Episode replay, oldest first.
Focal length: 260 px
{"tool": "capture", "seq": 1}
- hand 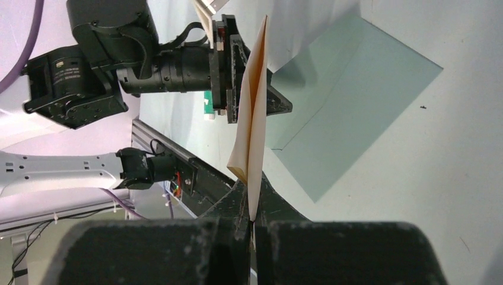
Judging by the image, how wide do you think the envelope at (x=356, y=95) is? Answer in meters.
0.217 m.
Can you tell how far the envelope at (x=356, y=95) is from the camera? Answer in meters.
0.310 m.
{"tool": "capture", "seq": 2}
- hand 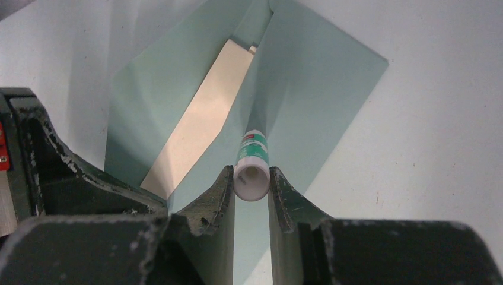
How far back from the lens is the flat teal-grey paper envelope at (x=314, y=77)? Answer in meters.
0.187 m.
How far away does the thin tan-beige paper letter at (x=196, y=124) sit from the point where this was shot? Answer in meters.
0.193 m.
